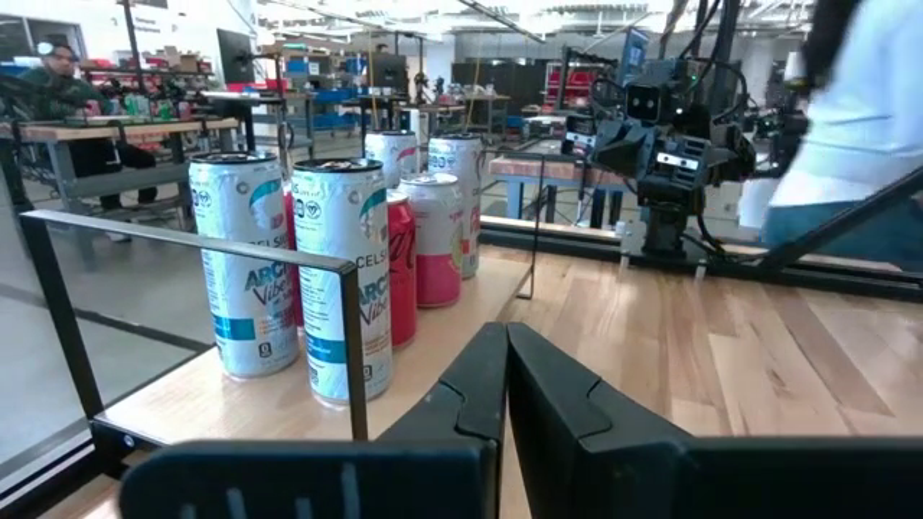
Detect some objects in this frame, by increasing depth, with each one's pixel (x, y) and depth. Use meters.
- white Celsius can: [341, 211], 0.264 m
- white Celsius can: [238, 196], 0.291 m
- red soda can: [401, 219], 0.349 m
- pink and white can: [436, 203], 0.417 m
- white Celsius can: [459, 156], 0.476 m
- wooden workbench: [711, 355], 0.479 m
- white Celsius can: [395, 149], 0.502 m
- wooden workbench: [31, 133], 2.476 m
- blue storage bin: [322, 95], 4.552 m
- blue storage bin: [326, 121], 4.767 m

